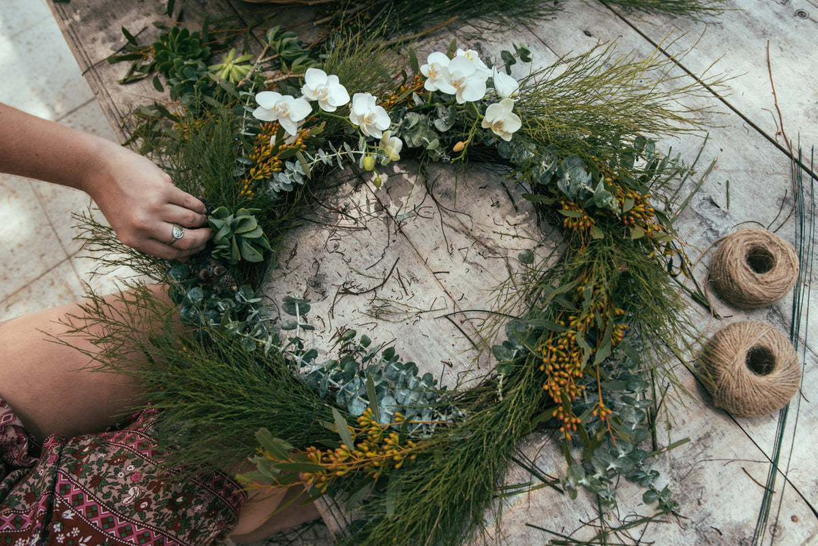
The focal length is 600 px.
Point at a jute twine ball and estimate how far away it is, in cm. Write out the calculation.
Location: (751, 369)
Edges: (708, 343), (792, 395)
Size in pixels = √((792 - 708)² + (395 - 343)²) = 99 px
True size ≈ 9.5 cm
Distance = focal length · true size / size in pixels = 600 · 9.5 / 99 = 57.6 cm
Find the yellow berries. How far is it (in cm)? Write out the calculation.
Location: (362, 455)
Edges: (301, 475), (410, 440)
Size in pixels = √((410 - 301)² + (475 - 440)²) = 114 px
True size ≈ 10.1 cm
Distance = focal length · true size / size in pixels = 600 · 10.1 / 114 = 53.2 cm
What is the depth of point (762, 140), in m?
0.670
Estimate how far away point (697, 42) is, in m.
0.699
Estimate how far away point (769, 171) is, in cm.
65.9
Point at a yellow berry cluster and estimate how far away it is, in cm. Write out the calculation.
Location: (573, 355)
Edges: (560, 431), (594, 286)
Size in pixels = √((594 - 560)² + (431 - 286)²) = 149 px
True size ≈ 13.7 cm
Distance = focal length · true size / size in pixels = 600 · 13.7 / 149 = 55.2 cm
